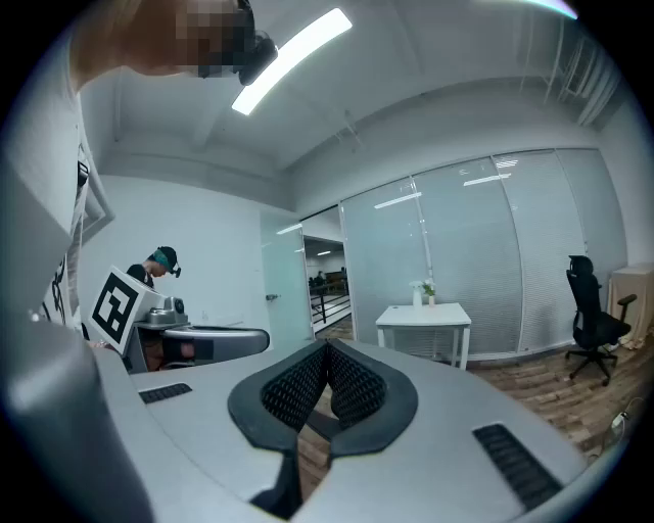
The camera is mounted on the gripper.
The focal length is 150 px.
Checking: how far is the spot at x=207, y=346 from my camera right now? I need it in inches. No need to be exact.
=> around 4 in
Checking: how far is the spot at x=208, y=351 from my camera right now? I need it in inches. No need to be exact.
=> around 4 in
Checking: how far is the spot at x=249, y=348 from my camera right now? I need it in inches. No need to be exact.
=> around 5 in
